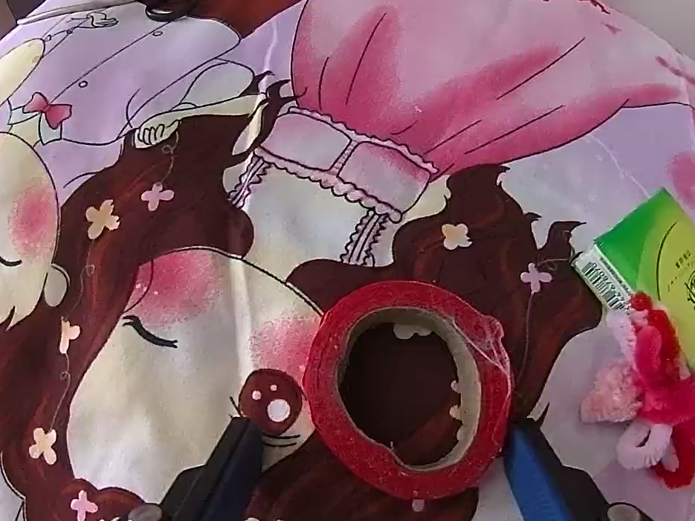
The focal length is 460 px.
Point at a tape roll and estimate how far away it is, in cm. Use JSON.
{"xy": [470, 332], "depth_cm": 11.8}
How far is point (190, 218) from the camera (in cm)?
13.6
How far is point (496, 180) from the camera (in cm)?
15.4
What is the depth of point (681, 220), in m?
0.132
